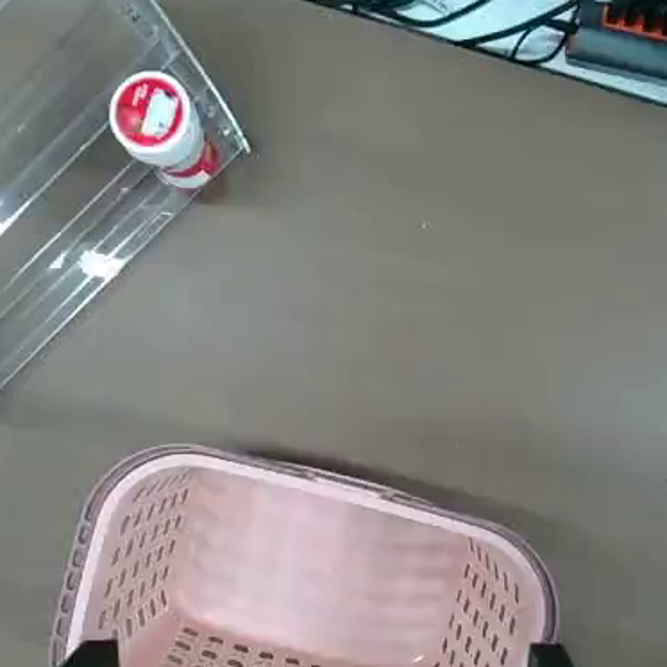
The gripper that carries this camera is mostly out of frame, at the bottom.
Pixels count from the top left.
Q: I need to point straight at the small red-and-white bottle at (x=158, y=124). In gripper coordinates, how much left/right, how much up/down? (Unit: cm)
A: You'd move 13 cm left and 21 cm up.
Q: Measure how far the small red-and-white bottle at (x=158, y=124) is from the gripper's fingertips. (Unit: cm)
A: That's about 41 cm.
